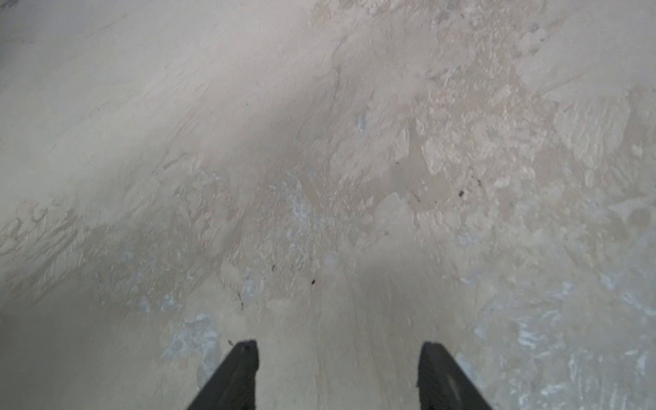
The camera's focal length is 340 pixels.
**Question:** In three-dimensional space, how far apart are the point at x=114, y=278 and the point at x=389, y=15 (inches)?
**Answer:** 8.4

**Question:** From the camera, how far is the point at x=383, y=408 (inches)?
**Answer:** 5.8

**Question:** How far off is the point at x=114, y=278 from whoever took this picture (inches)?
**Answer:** 7.9

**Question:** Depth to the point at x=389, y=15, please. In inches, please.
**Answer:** 7.5

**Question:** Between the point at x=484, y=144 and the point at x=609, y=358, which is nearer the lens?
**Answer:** point at x=609, y=358

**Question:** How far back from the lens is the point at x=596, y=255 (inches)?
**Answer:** 5.4

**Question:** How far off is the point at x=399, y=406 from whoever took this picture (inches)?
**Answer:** 5.7

